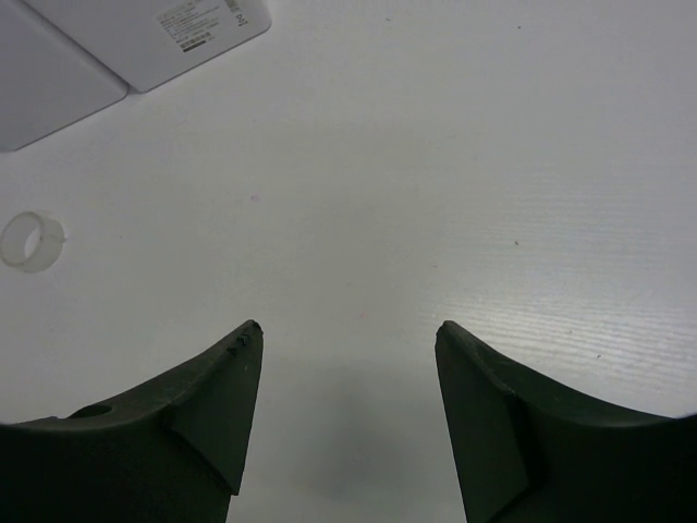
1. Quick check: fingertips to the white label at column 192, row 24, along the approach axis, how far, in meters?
0.296 meters
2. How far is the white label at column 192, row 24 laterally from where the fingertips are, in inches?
5.0 inches left
